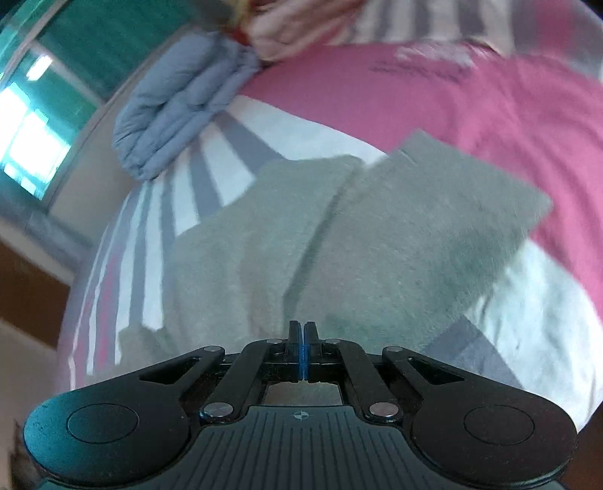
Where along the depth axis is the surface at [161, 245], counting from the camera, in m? I'd say 0.448 metres.
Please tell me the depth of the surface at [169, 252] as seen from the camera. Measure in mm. The depth is 408 millimetres.
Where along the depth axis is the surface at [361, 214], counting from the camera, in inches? 8.8 inches.
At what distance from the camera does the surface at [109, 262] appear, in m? I'd estimate 0.664 metres.
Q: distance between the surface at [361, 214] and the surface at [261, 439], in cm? Somewhere around 19.9 centimetres.
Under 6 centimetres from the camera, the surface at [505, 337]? No
